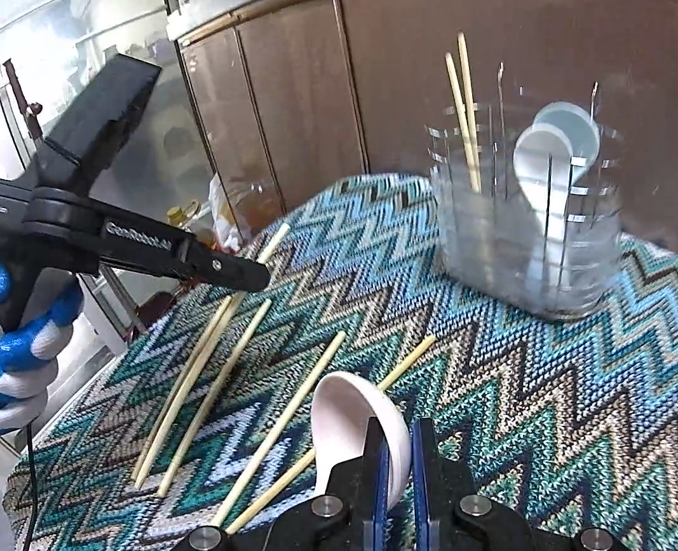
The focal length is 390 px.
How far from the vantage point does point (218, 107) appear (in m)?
0.769

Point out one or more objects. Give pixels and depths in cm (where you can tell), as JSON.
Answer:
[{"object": "mat", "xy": [612, 404], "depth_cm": 19.2}, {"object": "white spoon", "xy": [352, 411]}, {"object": "clear holder", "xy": [525, 251]}]

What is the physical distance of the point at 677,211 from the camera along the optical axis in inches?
10.27

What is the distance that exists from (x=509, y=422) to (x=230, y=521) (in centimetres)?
18.2

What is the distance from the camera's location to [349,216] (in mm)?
441

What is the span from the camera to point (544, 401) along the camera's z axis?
0.689 ft

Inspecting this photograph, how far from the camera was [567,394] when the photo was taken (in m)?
0.208

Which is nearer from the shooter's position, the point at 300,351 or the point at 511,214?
the point at 511,214

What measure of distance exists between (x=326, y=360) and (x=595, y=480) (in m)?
0.198

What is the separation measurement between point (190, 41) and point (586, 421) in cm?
92.3

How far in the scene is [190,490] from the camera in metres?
0.218

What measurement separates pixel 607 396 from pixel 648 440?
0.136 ft

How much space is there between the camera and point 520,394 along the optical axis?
0.718ft

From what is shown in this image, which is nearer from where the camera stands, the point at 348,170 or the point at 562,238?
the point at 562,238

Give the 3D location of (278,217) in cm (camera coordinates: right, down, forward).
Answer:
(-13.2, -12.7, 83.7)

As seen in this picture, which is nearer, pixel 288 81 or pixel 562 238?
pixel 562 238

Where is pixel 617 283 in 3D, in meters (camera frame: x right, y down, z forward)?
(0.231, -0.001, 0.269)

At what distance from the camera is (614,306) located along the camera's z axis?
0.251 metres
